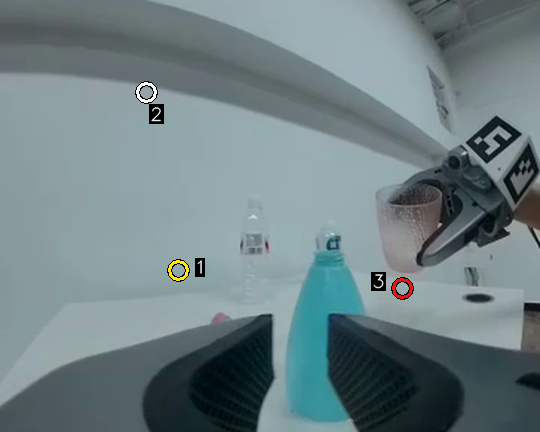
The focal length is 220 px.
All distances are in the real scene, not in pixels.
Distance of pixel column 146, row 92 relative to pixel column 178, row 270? 0.500 m
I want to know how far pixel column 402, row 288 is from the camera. 0.484 m
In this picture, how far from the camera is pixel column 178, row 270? 0.583 m
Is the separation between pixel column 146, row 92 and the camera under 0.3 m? No
